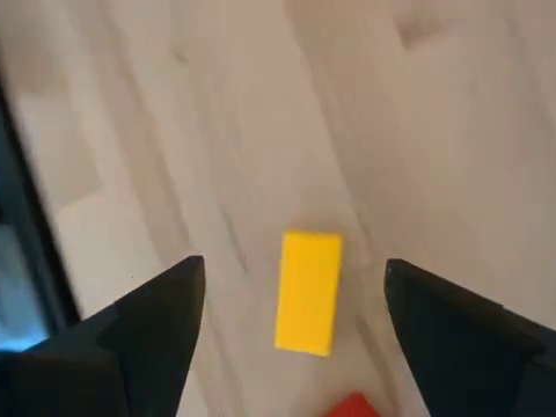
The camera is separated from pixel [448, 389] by 0.077 metres.
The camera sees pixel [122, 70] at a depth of 0.224 metres.
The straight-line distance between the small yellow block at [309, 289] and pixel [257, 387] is 0.075 metres.
